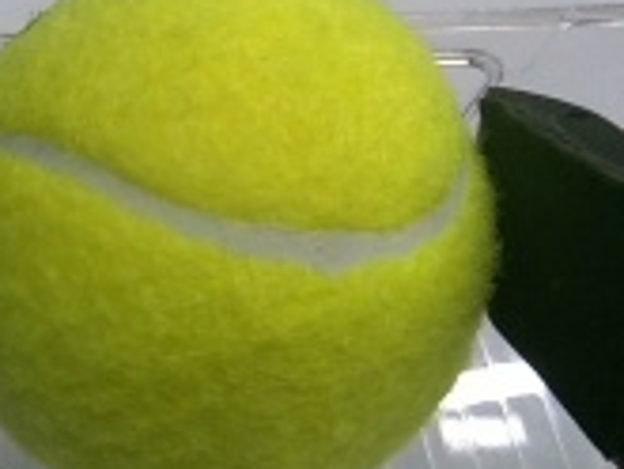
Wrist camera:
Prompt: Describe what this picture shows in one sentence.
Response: A close-up of a fuzzy yellow-green tennis ball with a pale curved seam, next to a dark, thick object on the right, with a pale, shiny background that has clear-looking edges.

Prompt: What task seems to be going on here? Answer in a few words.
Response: Probably picking up or placing a tennis ball

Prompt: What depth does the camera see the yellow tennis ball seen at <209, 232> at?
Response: ~6.5 centimetres

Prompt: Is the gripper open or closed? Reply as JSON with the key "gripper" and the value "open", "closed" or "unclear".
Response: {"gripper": "unclear"}

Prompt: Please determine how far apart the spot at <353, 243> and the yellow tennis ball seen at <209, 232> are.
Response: ~1.2 centimetres

